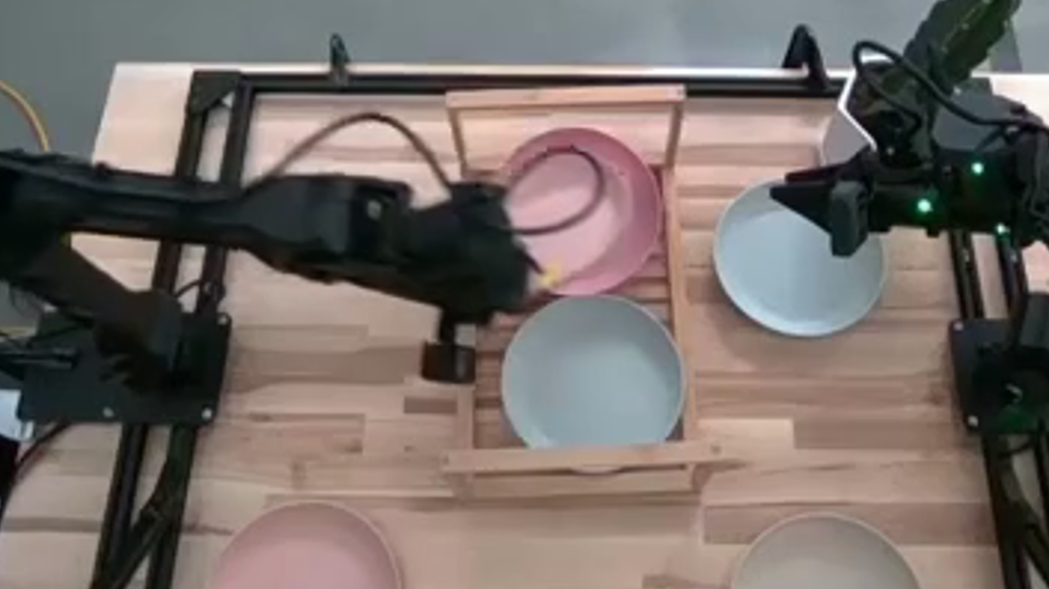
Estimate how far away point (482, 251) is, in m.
0.716
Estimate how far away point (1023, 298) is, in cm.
93.8
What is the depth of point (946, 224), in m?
0.778
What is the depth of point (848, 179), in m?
0.764
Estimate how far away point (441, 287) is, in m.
0.791
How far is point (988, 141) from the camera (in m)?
0.690
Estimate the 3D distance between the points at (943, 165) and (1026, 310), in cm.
23.4
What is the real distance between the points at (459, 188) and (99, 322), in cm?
34.3
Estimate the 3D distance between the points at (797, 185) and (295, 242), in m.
0.426
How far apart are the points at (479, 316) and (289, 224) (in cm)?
21.6
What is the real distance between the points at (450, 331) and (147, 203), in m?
0.278
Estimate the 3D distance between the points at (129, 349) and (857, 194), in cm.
67.1
